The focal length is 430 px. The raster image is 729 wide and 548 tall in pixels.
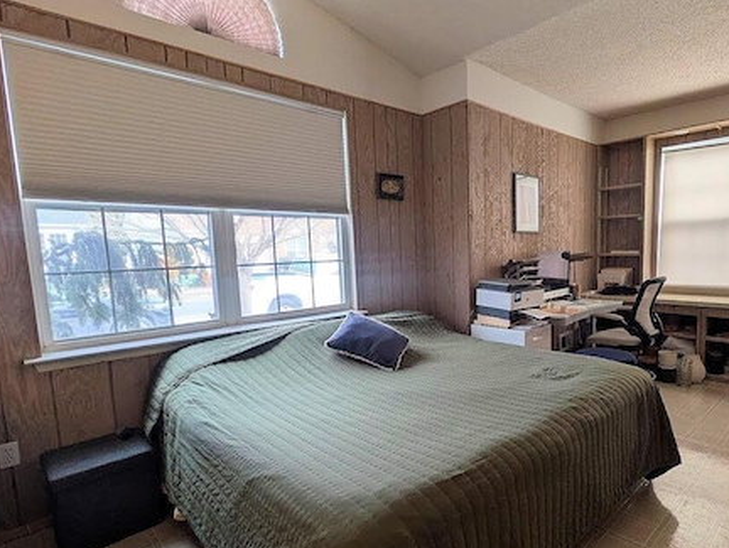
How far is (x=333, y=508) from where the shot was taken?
110cm

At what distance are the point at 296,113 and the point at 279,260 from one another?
944 millimetres

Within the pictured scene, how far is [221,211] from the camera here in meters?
2.71

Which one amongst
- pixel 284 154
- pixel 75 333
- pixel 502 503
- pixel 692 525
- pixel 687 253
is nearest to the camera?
pixel 502 503

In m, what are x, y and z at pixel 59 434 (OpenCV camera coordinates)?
(-1.41, 0.77, 2.27)

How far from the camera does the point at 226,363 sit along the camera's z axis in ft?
7.68

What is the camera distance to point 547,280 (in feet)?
11.2

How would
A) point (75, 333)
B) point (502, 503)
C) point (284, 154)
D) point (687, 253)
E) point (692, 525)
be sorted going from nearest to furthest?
point (502, 503) → point (692, 525) → point (75, 333) → point (284, 154) → point (687, 253)

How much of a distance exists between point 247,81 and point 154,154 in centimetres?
69

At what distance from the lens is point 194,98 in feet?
8.44

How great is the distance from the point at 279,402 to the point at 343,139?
1904 millimetres

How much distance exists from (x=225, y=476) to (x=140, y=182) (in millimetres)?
1590

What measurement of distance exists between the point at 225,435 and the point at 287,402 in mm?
330

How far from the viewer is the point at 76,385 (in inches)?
90.4

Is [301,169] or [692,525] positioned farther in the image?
[301,169]

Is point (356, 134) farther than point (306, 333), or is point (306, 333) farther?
point (356, 134)

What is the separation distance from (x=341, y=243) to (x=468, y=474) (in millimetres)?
2206

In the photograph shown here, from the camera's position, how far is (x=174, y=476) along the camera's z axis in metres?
1.98

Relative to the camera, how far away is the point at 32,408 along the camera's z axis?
2.21 m

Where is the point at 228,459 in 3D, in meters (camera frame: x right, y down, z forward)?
(-0.45, 0.64, 1.54)

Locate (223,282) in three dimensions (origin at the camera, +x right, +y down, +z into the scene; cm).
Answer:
(-81, 6, 274)

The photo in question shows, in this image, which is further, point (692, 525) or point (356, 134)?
point (356, 134)

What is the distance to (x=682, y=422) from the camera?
259 cm
